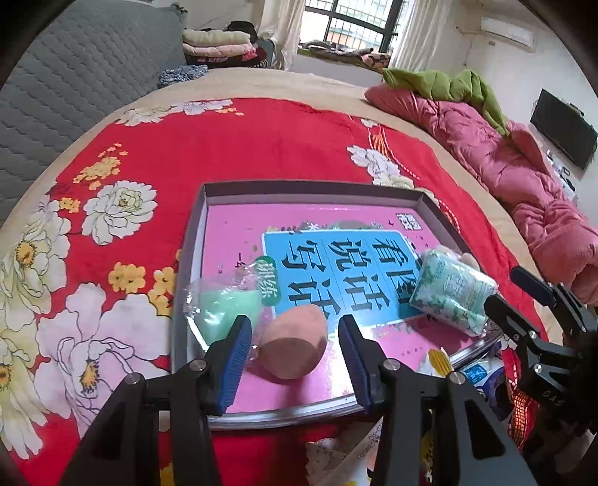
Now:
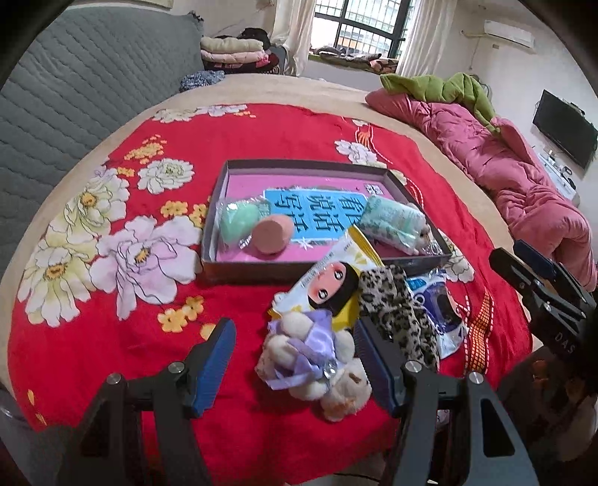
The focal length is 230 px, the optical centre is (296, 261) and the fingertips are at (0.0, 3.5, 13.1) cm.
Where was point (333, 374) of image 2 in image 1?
out of view
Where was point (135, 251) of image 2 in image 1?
[80, 364]
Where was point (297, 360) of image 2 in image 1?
out of view
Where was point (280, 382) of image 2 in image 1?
out of view
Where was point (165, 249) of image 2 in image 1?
[118, 368]
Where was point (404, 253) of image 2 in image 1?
[468, 336]
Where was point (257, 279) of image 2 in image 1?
[276, 427]
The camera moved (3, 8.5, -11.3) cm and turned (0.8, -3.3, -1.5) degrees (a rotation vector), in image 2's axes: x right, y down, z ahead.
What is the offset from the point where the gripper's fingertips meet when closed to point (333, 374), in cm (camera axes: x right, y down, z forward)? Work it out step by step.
Same point in image 1: out of view, so can't triangulate
Depth ≈ 15.4 cm
Right of the camera ≈ 2.7 cm
Down from the camera ≈ 8.4 cm
Offset = (right, down, depth) − fingertips = (2.7, 8.4, 15.4) − (0.0, 3.5, 13.1) = (2.7, 4.9, 2.3) cm
Between the fingers? no
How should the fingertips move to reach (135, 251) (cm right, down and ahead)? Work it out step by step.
Same point in image 1: (80, 364)
Lens distortion: too large to triangulate
Depth ≈ 21.8 cm
Right of the camera ≈ -18.6 cm
Down from the camera ≈ -1.2 cm
Offset = (right, down, depth) − fingertips = (-18.6, -1.2, 21.8) − (0.0, 3.5, 13.1) = (-18.6, -4.7, 8.7) cm
Between the fingers? no
